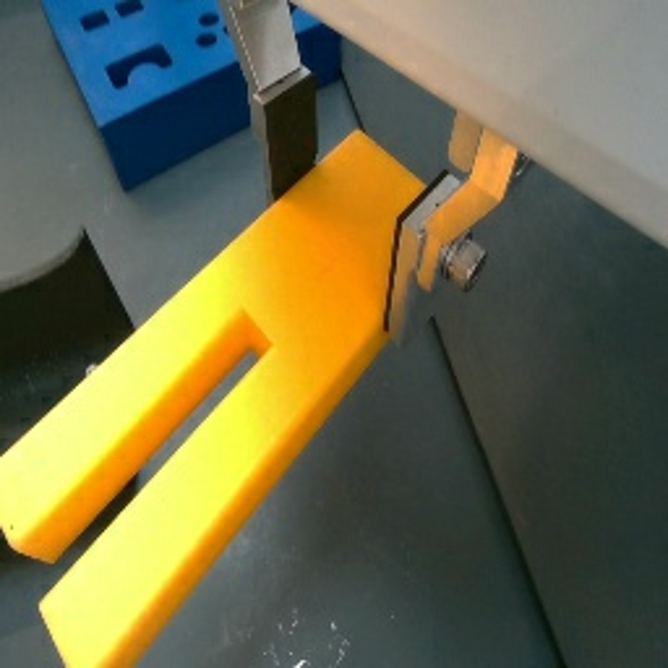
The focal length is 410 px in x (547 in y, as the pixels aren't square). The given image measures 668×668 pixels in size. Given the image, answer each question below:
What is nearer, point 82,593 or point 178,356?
point 82,593

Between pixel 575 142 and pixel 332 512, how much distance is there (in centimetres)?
20.4

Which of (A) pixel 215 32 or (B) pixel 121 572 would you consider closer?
(B) pixel 121 572

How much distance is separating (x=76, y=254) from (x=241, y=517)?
0.580 feet

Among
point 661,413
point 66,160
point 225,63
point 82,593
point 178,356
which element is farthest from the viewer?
point 66,160

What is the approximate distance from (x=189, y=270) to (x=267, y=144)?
0.183 metres

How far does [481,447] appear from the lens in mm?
254

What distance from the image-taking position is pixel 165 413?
131mm

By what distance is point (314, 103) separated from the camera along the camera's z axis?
0.154m

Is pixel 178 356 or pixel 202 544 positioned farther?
pixel 178 356

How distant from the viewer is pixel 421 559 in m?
0.226

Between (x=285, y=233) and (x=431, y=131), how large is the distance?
204 mm

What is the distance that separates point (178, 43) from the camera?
353 millimetres

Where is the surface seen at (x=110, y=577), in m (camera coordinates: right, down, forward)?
(-0.058, 0.049, 0.109)

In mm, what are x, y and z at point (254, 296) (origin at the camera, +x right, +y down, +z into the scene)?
(-25, -10, 144)

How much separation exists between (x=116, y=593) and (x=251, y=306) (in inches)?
2.95

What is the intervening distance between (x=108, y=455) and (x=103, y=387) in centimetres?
1.7

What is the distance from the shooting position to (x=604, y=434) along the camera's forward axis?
0.654 ft

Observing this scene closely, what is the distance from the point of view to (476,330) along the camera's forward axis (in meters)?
0.259

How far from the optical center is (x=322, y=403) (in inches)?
5.19

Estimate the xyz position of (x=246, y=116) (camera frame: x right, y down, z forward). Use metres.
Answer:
(-0.074, -0.152, 0.377)

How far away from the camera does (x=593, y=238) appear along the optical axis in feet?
0.709

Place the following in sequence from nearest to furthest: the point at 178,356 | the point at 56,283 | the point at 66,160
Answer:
the point at 178,356, the point at 56,283, the point at 66,160
